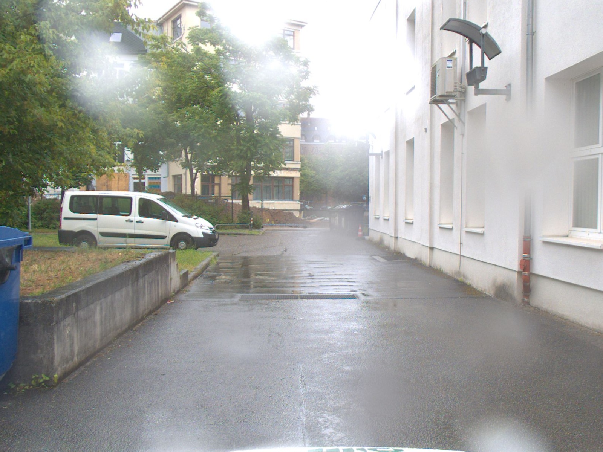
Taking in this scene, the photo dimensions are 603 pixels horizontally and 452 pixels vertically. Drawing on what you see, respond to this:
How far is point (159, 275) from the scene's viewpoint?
31.1ft

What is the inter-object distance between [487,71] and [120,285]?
643cm

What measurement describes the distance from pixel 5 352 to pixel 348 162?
73905mm

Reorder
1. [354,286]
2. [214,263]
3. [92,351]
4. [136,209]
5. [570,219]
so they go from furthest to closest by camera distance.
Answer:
[136,209]
[214,263]
[354,286]
[570,219]
[92,351]

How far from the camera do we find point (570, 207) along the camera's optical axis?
897 cm

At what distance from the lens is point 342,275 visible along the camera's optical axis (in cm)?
1393

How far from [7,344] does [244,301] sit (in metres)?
5.61

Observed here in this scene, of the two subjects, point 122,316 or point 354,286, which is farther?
point 354,286

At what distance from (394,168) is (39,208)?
71.5 ft

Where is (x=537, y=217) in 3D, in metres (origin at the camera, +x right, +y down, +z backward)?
(3.63, -0.13, -9.25)

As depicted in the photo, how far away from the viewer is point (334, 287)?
473 inches

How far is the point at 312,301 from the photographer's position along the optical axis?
10123mm

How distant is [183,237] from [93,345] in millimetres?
13056

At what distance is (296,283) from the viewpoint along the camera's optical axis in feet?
42.7

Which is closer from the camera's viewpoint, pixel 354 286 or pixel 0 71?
pixel 0 71

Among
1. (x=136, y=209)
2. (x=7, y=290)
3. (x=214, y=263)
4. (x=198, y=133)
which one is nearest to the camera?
(x=7, y=290)

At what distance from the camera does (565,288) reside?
840cm

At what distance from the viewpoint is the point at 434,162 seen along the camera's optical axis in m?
14.8

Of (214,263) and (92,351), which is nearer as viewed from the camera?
(92,351)

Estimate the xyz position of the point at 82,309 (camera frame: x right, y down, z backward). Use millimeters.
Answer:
(-2059, 754, -5817)

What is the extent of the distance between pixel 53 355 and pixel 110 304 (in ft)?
5.39

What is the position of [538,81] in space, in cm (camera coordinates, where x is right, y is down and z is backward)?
(363, -211, -920)

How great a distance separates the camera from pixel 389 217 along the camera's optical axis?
20.3m
